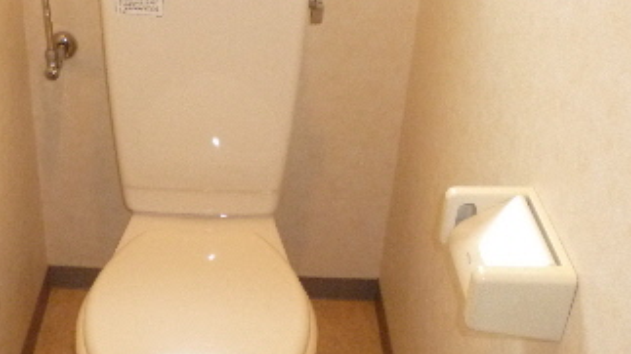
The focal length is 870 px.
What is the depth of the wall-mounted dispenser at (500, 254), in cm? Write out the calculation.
Endpoints: (508, 187), (508, 337)
Actual size ≈ 15.8 cm
Apparent size = 337 − 187 = 150 px
Distance = focal length × actual size ÷ apparent size = 870 × 15.8 ÷ 150 = 91.6 cm
